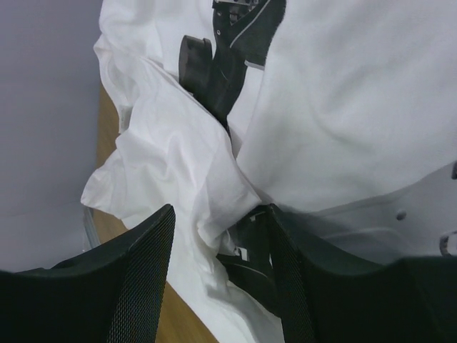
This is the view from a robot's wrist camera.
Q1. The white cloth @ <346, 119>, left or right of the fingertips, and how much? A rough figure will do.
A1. right by 0.05 meters

